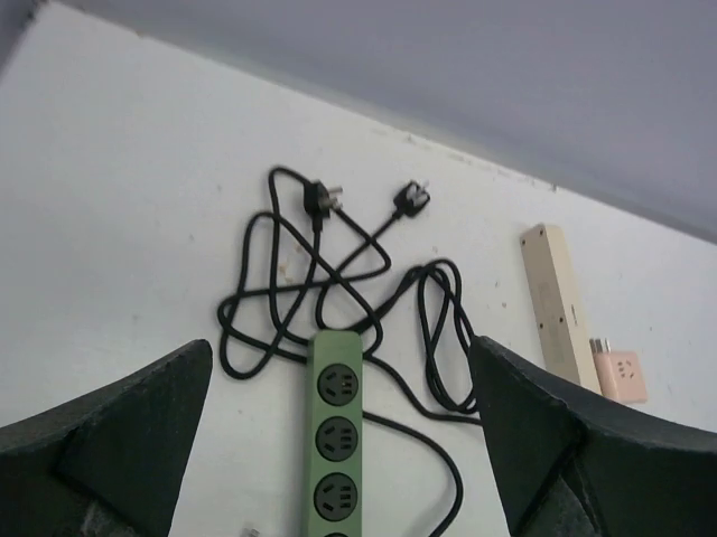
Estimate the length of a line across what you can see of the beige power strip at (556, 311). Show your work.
Real size ≈ 5.3 cm
Edge pixels: (536, 316), (582, 306)
Size in pixels = sqrt((582 - 536)^2 + (316 - 306)^2) = 47 px
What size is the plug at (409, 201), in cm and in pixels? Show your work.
Real size ≈ 5.0 cm
Edge pixels: (396, 215), (426, 185)
Size in pixels = sqrt((426 - 396)^2 + (215 - 185)^2) = 42 px
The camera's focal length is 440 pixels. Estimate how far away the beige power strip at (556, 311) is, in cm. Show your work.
Distance from the camera = focal length * real size / size in pixels = 440 * 5.3 / 47 = 49.6 cm
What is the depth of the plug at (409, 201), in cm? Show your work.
Distance from the camera = focal length * real size / size in pixels = 440 * 5.0 / 42 = 52.4 cm
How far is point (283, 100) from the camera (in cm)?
51.6
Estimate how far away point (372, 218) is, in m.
0.504
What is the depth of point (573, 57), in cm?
48.1
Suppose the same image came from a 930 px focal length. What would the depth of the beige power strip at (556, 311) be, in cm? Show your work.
Distance from the camera = focal length * real size / size in pixels = 930 * 5.3 / 47 = 104.9 cm
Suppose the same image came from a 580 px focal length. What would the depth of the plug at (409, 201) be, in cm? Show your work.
Distance from the camera = focal length * real size / size in pixels = 580 * 5.0 / 42 = 69.0 cm
